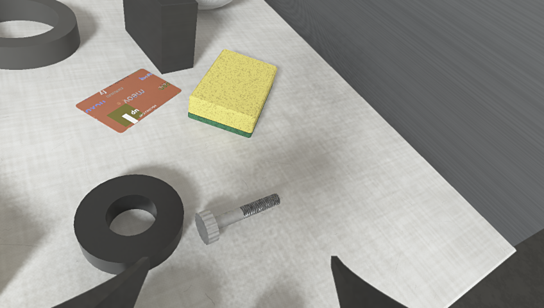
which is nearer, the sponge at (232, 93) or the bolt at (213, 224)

the bolt

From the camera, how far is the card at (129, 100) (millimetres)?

~320 millimetres

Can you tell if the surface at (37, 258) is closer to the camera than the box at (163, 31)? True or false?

true

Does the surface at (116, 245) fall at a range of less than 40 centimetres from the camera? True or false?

true

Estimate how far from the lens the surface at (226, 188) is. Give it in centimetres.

~27.9 centimetres

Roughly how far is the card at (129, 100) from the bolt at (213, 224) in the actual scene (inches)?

~6.6 inches

